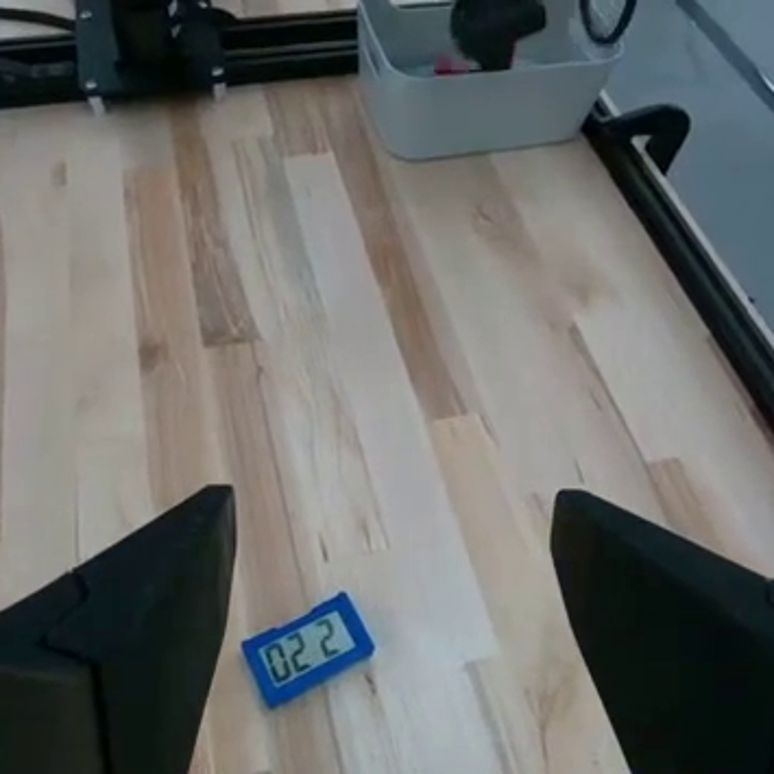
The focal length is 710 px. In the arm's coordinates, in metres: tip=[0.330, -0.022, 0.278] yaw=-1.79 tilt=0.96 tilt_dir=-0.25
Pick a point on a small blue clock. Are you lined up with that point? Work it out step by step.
Small blue clock: at (308, 650)
Spot straight below the gripper: (323, 769)
Gap right in the image: about -0.009 m
Gap up in the image: about 0.053 m
Image right, in the arm's axes = (cos(yaw), sin(yaw)) = (cos(-1.79), sin(-1.79)) = (-0.217, -0.976)
Image up, in the arm's axes = (-sin(yaw), cos(yaw)) = (0.976, -0.217)
Move = gap right * image right + gap up * image up = -0.009 * (-0.217, -0.976) + 0.053 * (0.976, -0.217) = (0.054, -0.003) m
Goal = tip + move = (0.330, -0.022) + (0.054, -0.003) = (0.384, -0.025) m
Length of the move = sqrt(0.054^2 + (-0.003)^2) = 0.054 m
Lined up (within 0.02 m)? 0.054 >= 0.02, so no
